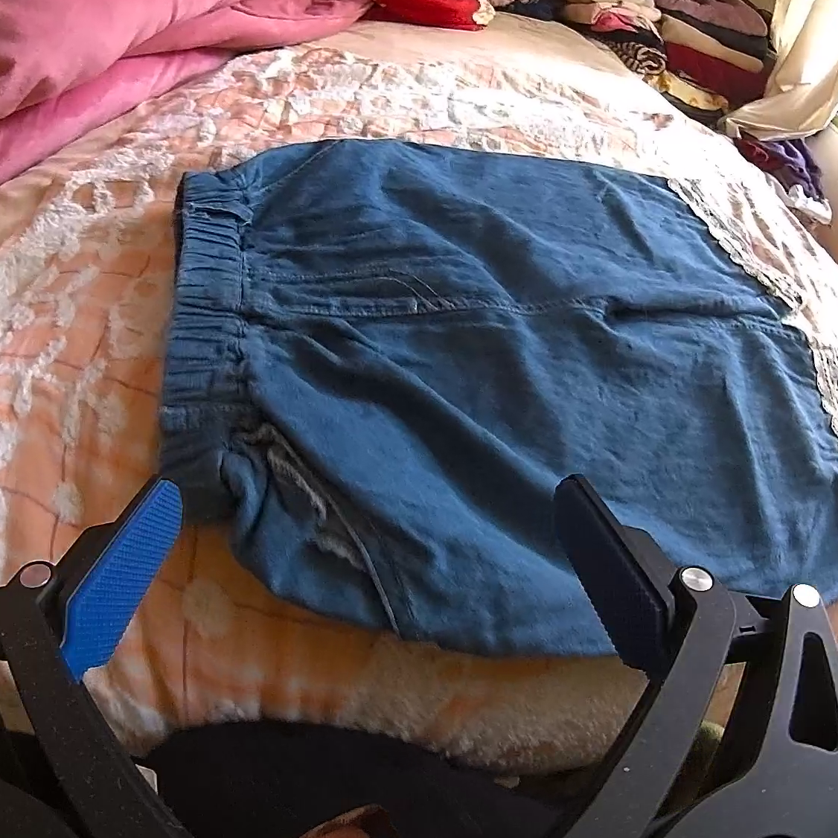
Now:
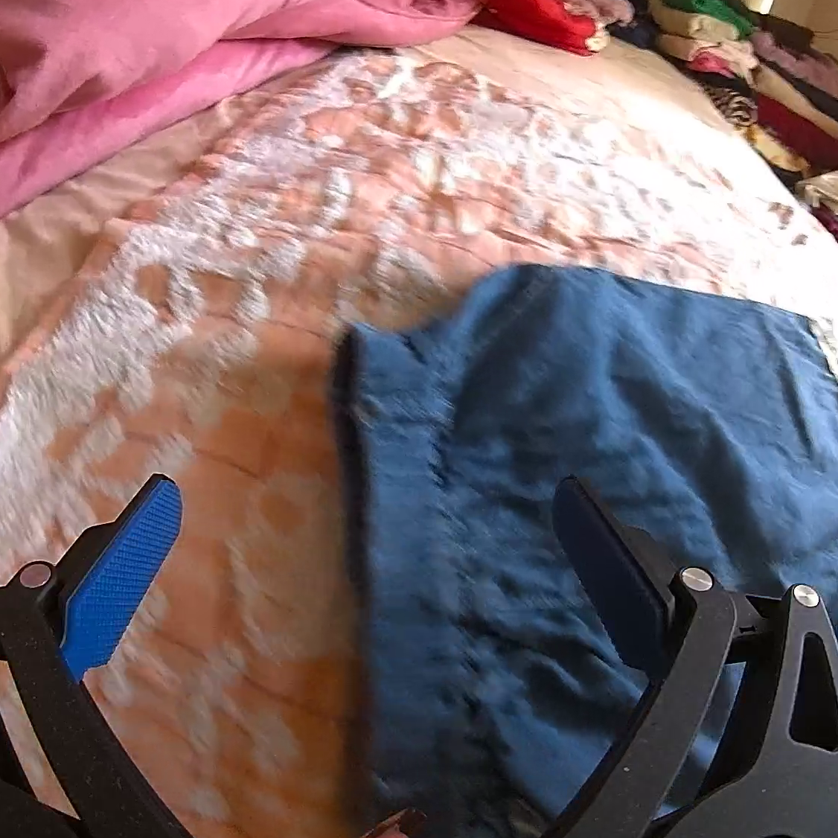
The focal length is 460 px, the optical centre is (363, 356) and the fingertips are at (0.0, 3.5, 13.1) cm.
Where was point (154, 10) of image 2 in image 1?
[79, 34]
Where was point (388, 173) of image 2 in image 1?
[244, 117]
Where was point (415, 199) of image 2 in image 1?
[265, 131]
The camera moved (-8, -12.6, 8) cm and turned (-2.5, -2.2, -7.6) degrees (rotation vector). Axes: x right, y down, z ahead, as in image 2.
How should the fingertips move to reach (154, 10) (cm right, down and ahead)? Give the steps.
Match in image 1: (79, 34)
Lens distortion: too large to triangulate
Depth ≈ 17.2 cm
Right of the camera ≈ -11.1 cm
Down from the camera ≈ -18.3 cm
Offset = (right, down, depth) − fingertips = (-11.1, -18.3, 17.2) − (0.0, 3.5, 13.1) = (-11.1, -21.8, 4.1) cm
Would closing now pinch that exact spot? no
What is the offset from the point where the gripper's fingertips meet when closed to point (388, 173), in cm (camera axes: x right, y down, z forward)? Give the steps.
Match in image 1: (244, 117)
Lens distortion: too large to triangulate
Depth ≈ 28.4 cm
Right of the camera ≈ 1.6 cm
Down from the camera ≈ -11.9 cm
Offset = (right, down, depth) − fingertips = (1.6, -11.9, 28.4) − (0.0, 3.5, 13.1) = (1.6, -15.4, 15.3) cm
Would closing now pinch that exact spot? no
